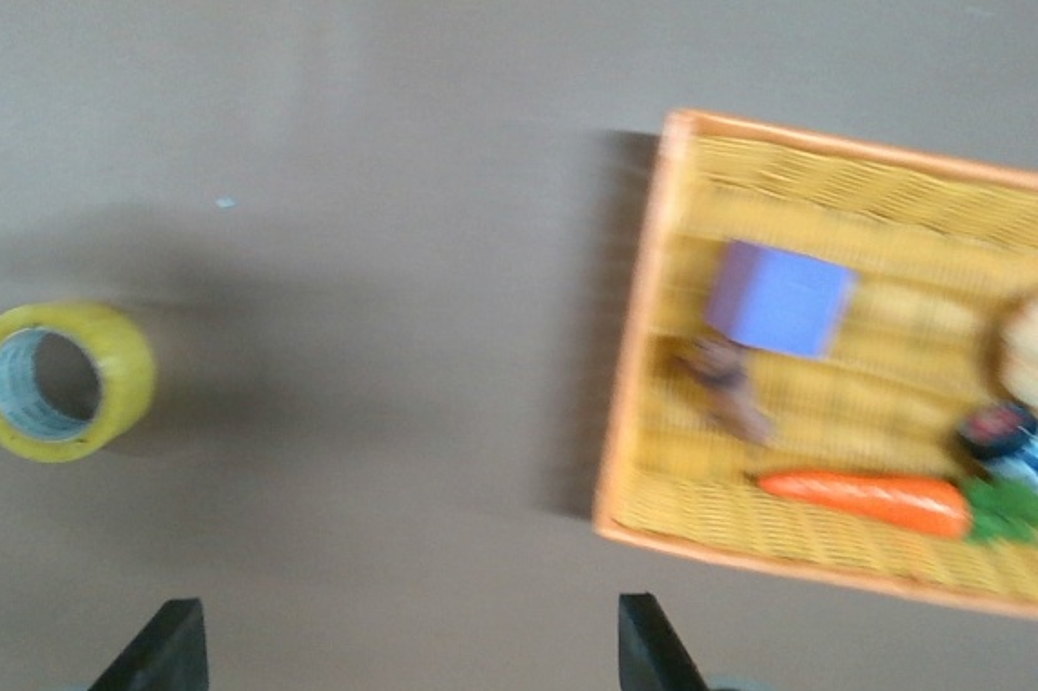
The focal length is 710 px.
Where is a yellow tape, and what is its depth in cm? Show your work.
Position in the image: (11, 407)
Endpoints: (60, 303), (60, 461)
Size in the image = 461 - 303 = 158 px
Physical size ~ 11.0 cm
Distance from the camera = focal length * physical size / size in the image = 710 * 11.0 / 158 = 49.4 cm
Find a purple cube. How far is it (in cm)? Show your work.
Position in the image: (777, 301)
Endpoints: (717, 283), (837, 318)
Size in the image = sqrt((837 - 717)**2 + (318 - 283)**2) = 125 px
Physical size ~ 7.8 cm
Distance from the camera = focal length * physical size / size in the image = 710 * 7.8 / 125 = 44.3 cm
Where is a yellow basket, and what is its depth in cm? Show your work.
Position in the image: (935, 231)
Endpoints: (812, 580), (888, 148)
Size in the image = sqrt((888 - 812)**2 + (580 - 148)**2) = 439 px
Physical size ~ 28.6 cm
Distance from the camera = focal length * physical size / size in the image = 710 * 28.6 / 439 = 46.3 cm
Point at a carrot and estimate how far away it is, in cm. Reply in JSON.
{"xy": [919, 503], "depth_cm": 50.2}
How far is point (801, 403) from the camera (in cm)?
52.0
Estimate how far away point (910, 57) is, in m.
0.48
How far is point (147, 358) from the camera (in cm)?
51.7
